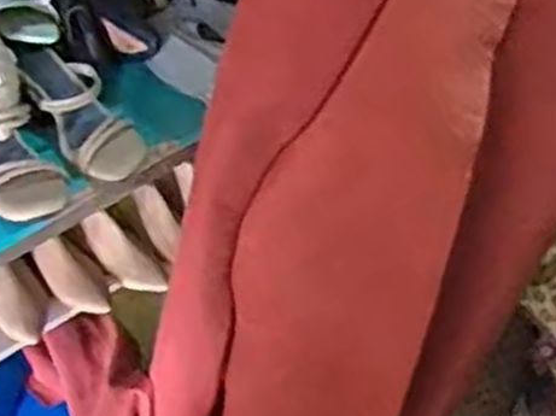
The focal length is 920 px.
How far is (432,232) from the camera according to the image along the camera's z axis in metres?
1.039

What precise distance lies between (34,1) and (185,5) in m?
0.181

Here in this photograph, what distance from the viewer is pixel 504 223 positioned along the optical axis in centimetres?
101.5

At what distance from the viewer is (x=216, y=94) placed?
104.1 cm

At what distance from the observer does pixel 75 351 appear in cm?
139.3

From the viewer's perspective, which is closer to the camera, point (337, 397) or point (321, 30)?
point (321, 30)

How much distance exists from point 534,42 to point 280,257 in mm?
418

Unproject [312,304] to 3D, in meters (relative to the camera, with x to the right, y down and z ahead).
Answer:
(0.044, 0.122, 1.169)

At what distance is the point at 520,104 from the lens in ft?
3.073

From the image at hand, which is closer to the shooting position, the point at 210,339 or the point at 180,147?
the point at 180,147

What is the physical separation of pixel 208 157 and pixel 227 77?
110 millimetres

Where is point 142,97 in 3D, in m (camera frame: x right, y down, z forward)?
(-0.157, -0.129, 1.065)

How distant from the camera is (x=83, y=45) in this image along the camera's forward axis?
1040 millimetres

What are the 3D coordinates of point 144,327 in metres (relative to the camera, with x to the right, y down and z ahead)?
(-0.198, 0.176, 1.363)

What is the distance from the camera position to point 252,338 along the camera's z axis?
48.34 inches

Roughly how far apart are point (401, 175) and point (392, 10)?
0.645 feet

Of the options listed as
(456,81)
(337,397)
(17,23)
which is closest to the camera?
(456,81)

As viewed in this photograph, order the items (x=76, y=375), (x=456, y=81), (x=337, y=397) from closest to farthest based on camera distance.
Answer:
1. (x=456, y=81)
2. (x=337, y=397)
3. (x=76, y=375)

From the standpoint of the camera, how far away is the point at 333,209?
3.528ft

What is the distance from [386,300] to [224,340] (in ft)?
0.834

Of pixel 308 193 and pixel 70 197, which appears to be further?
pixel 308 193

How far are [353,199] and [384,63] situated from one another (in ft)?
0.617

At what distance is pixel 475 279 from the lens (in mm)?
1054
